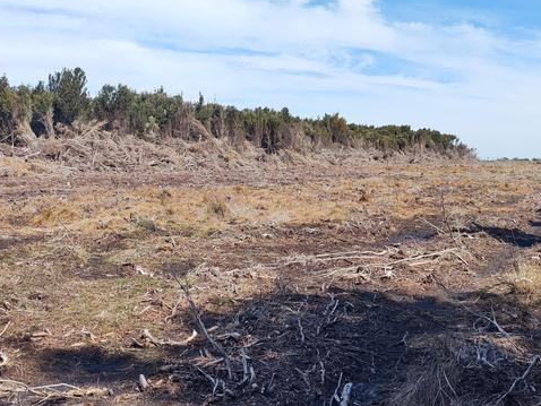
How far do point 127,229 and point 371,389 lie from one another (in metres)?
8.13

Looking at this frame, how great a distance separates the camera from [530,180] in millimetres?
33119

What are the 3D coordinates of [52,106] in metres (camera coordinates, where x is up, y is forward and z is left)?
(4.28, 30.07, 9.71)

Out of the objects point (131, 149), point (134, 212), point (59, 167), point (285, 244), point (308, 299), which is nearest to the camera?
point (308, 299)

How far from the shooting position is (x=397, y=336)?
680 cm

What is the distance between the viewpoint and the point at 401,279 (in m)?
9.17

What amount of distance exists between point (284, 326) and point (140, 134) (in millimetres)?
27337

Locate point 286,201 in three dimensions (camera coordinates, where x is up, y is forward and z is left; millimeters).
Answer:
(28, 17912, -443)

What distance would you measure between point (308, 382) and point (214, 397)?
2.71 ft

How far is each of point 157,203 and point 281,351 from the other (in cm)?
1055

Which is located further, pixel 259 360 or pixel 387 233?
pixel 387 233

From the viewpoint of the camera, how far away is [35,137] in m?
27.7

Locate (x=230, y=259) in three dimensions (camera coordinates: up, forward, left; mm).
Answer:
(-879, 10321, 623)

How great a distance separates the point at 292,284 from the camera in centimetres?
852

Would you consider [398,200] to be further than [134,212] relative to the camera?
Yes

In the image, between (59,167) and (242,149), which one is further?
(242,149)

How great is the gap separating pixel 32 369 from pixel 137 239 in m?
6.18

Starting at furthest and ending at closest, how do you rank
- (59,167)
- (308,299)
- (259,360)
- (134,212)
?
(59,167) > (134,212) > (308,299) > (259,360)

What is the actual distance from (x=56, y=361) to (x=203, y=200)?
1079 centimetres

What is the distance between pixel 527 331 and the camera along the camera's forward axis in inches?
266

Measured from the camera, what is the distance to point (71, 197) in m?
16.8

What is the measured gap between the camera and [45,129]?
2952cm

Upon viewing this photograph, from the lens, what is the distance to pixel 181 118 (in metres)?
34.8
